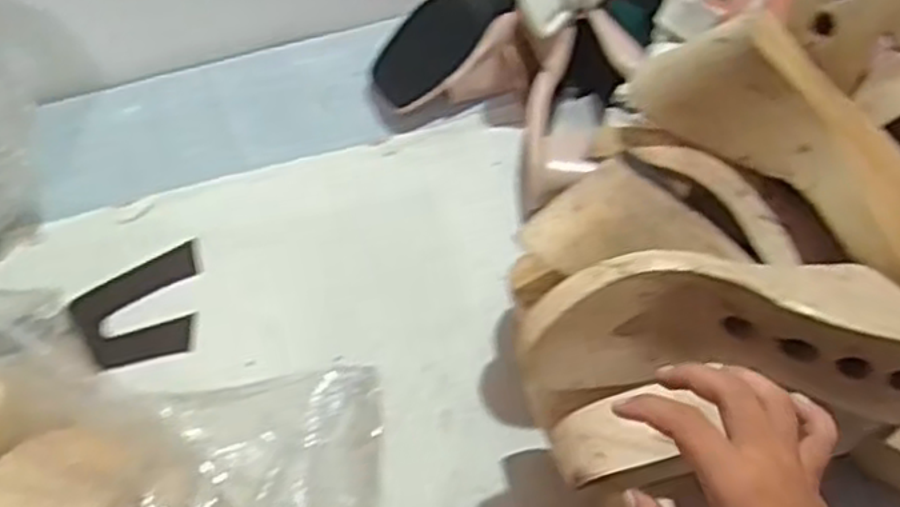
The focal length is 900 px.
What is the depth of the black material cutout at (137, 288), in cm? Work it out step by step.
Edges: (72, 326), (201, 262)
Real size ≈ 11.0 cm
Size in the image = √((201 − 72)² + (326 − 262)²) = 144 px
Depth = focal length × real size ÷ size in the image = 900 × 11.0 ÷ 144 = 68.8 cm
